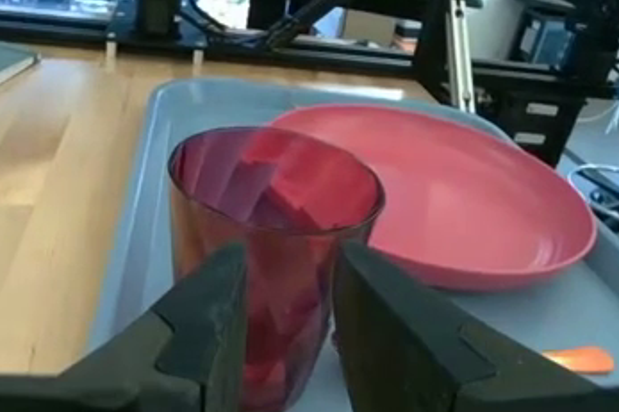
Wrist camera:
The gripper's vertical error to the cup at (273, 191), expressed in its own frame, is 2.2 inches down.
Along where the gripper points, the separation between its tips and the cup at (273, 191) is 6.7 inches.
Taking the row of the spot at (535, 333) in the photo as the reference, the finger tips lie above it.
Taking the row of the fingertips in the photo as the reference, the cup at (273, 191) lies above it.
